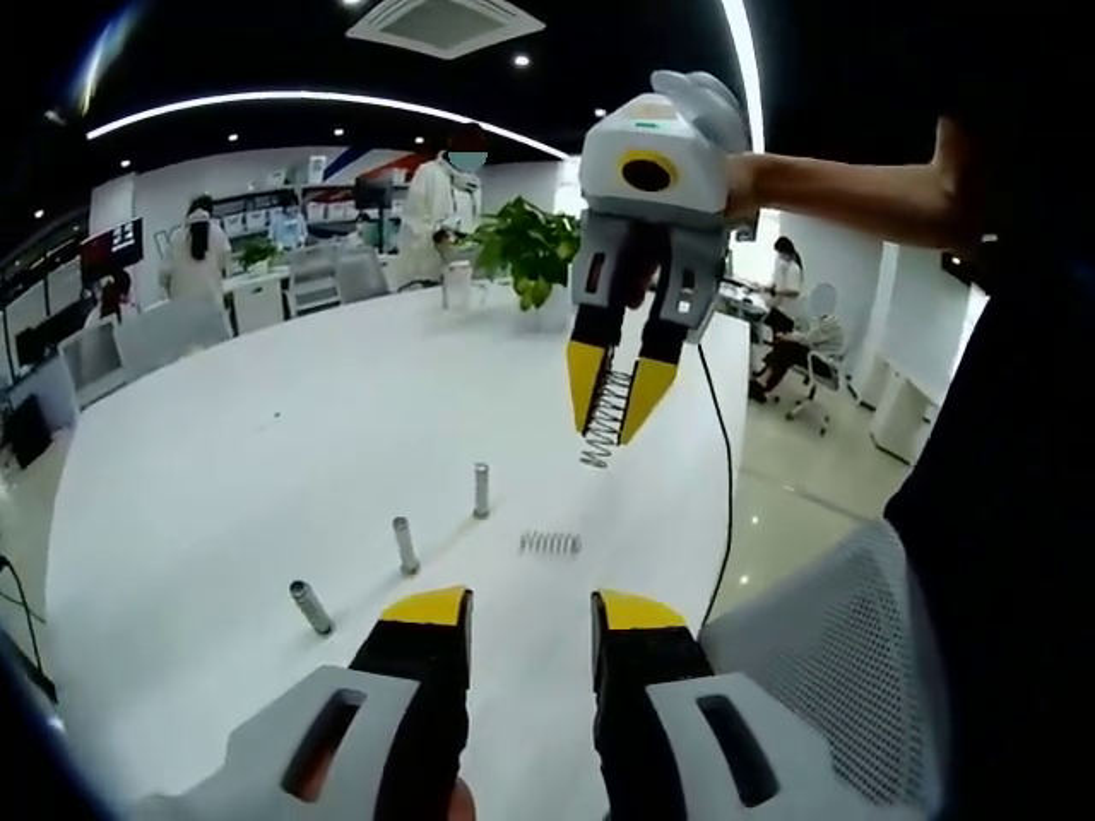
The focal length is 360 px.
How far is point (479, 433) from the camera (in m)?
0.46
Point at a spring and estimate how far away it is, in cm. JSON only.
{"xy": [534, 539], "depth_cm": 32.0}
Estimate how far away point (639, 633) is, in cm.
7.6
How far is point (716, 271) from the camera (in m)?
0.16
